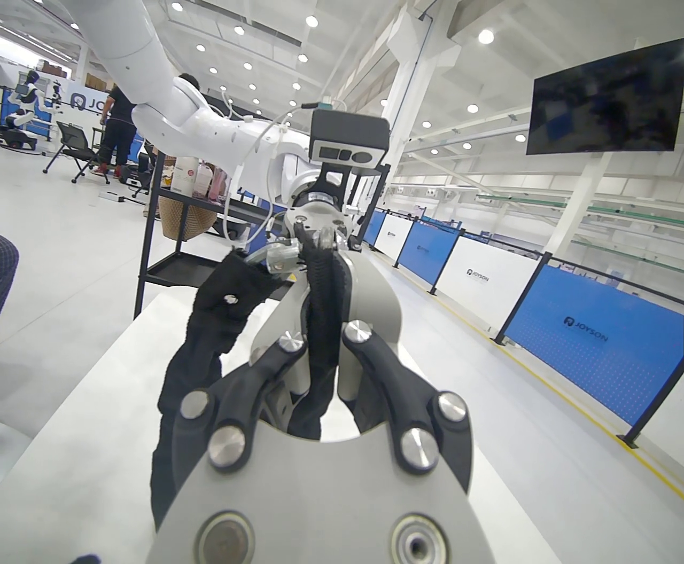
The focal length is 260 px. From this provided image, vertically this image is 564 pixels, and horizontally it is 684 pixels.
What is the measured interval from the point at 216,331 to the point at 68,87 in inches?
259.43

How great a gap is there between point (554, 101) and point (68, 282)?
464.6 cm

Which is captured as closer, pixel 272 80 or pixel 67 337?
pixel 67 337

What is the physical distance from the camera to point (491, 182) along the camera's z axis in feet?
15.346

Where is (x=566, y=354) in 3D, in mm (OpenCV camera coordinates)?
(2345, 767, 2321)

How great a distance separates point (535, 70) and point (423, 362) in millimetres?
3791

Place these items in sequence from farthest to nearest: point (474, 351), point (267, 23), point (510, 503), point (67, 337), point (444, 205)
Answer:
point (444, 205) > point (267, 23) > point (474, 351) > point (67, 337) > point (510, 503)

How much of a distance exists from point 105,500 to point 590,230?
17.002 ft

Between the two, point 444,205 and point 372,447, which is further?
point 444,205

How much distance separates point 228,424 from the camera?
0.203ft

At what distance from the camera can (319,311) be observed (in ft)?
0.351

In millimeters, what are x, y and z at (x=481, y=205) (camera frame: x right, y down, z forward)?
(2945, -1335, 4717)

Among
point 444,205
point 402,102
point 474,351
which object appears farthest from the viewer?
point 444,205

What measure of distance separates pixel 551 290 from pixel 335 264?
343.3cm

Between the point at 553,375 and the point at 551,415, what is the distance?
939 millimetres

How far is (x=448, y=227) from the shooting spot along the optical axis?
385.5 cm

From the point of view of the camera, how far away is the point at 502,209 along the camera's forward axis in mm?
4418

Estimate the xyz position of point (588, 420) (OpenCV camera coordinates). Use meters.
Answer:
(2.181, 1.190, 1.904)

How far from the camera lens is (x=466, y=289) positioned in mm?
3399

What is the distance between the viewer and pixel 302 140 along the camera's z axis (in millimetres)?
356

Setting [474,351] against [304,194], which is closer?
[304,194]

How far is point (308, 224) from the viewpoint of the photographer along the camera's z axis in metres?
0.255

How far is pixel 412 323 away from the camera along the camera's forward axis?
268.6 cm
